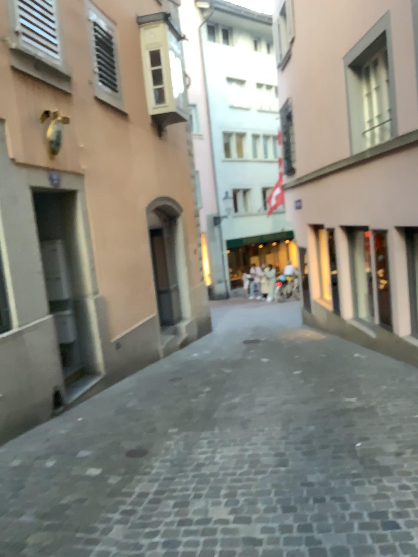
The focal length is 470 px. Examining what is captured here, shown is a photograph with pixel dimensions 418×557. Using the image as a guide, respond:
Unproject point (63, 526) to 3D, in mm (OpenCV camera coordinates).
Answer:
(-829, 1454, 2686)

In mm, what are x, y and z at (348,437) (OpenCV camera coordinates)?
(1080, 1270, 3615)

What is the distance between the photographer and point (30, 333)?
15.2 ft

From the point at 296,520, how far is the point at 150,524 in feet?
2.65

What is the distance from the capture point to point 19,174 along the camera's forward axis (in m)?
4.66

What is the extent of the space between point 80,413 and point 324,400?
249 centimetres

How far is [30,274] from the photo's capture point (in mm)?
4750

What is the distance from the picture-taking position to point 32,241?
482cm

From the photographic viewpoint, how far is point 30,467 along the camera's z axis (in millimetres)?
3553

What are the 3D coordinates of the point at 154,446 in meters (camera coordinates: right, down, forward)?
(-0.44, 1.42, 3.83)

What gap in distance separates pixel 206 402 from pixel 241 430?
40.4 inches

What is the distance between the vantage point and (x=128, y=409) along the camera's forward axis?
493cm

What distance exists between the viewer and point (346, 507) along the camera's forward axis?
102 inches

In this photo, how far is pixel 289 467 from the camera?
124 inches

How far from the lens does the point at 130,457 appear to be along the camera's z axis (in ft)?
11.9

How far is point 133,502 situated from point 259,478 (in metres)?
0.81
